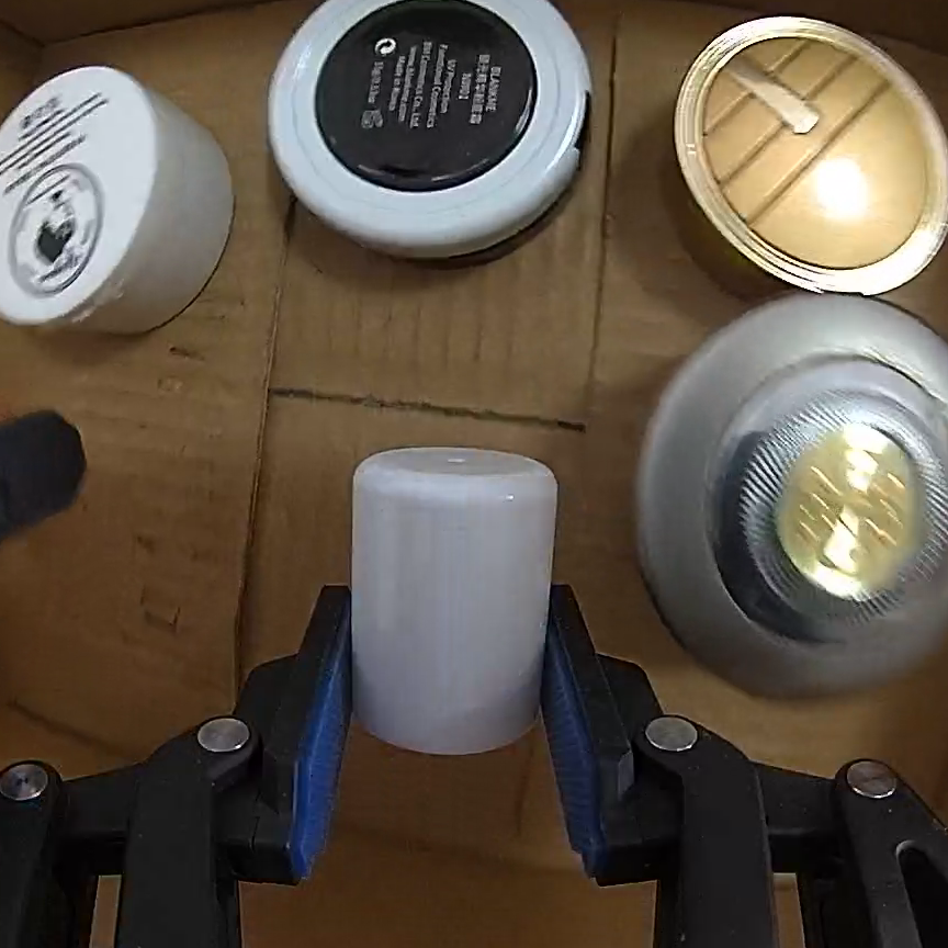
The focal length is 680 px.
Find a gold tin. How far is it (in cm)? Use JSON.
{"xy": [814, 154], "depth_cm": 11.1}
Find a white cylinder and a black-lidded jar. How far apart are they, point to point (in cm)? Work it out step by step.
White cylinder: at (449, 596), depth ≈ 9.5 cm
Black-lidded jar: at (433, 108), depth ≈ 13.3 cm
Difference across the image ≈ 9.3 cm
Depth difference = 13.3 - 9.5 = 3.8 cm
Straight-line distance = √(difference across the image² + depth difference²) = √(9.3² + 3.8²) = 10.0 cm
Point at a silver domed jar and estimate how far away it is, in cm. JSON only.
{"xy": [814, 505], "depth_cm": 9.0}
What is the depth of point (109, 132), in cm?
13.2
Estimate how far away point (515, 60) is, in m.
0.130
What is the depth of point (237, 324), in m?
0.170
